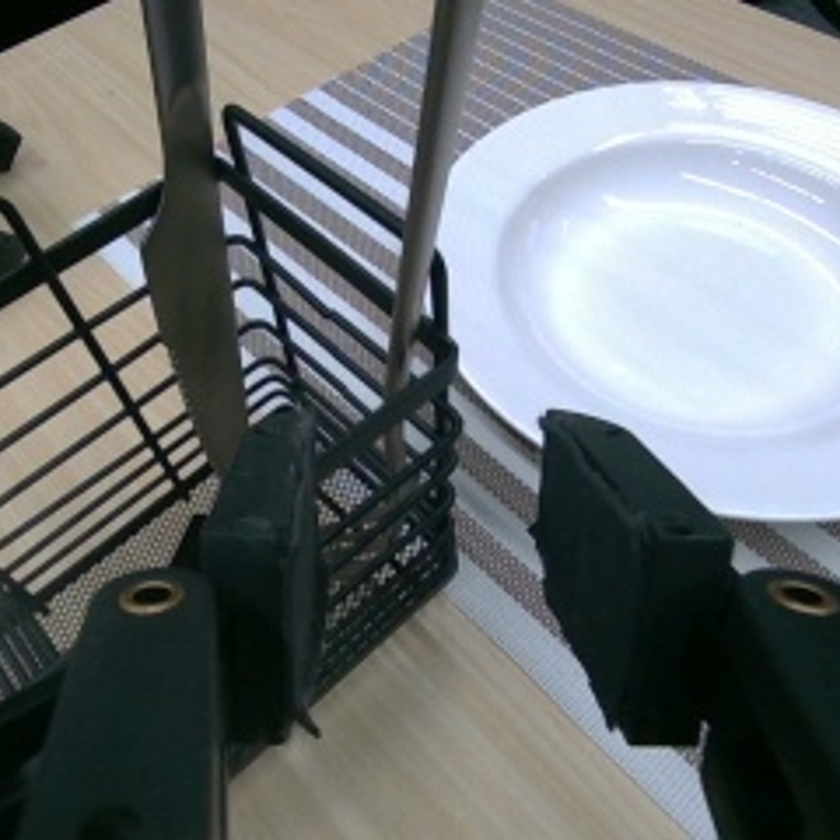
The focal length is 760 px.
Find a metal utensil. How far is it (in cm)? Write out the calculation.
Location: (187, 267)
Opposite edges: (150, 240), (223, 231)
Span in pixels = √((223 − 150)² + (240 − 231)²) = 74 px
Real span ≈ 1.7 cm
Depth = focal length × real span / span in pixels = 760 × 1.7 / 74 = 17.5 cm
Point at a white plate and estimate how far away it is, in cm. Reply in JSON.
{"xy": [743, 281], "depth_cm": 29.8}
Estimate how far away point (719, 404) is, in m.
0.267
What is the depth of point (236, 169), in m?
0.166
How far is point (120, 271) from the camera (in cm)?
34.1
